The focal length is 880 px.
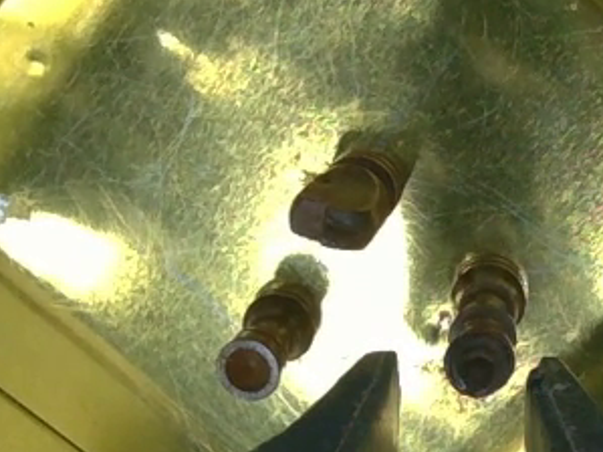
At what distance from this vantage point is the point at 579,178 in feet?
0.605

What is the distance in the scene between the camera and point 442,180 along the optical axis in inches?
7.56

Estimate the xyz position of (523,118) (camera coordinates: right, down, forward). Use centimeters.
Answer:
(4.8, -2.3, 18.4)

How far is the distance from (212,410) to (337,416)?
11.4cm

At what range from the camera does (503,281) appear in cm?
18.4

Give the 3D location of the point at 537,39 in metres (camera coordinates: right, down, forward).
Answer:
(0.050, -0.039, 0.180)

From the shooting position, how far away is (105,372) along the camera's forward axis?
0.736ft

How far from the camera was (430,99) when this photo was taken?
188mm

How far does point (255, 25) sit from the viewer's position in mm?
194

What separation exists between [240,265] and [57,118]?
0.171 feet

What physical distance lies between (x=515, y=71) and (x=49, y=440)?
14.3cm

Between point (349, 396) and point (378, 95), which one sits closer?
point (349, 396)

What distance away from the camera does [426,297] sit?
200mm

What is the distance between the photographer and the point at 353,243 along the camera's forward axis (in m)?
0.164

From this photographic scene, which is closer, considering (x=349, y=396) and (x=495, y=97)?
(x=349, y=396)

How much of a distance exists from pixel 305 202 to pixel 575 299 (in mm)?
69

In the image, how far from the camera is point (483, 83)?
7.27 inches

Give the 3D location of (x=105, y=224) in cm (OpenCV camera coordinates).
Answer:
(-4.4, 0.0, 21.5)

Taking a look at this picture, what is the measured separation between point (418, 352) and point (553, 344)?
0.104 feet
